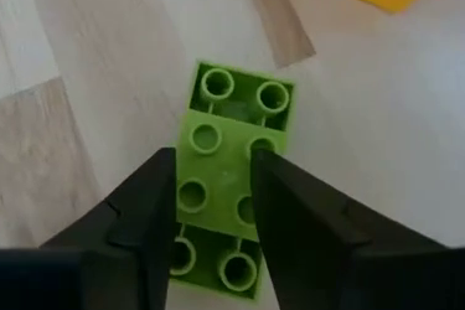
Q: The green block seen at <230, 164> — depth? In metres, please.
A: The camera is 0.105 m from the green block seen at <230, 164>.
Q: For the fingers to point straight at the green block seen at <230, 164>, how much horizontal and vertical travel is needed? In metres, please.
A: The offset is 0.003 m to the right and 0.003 m up.
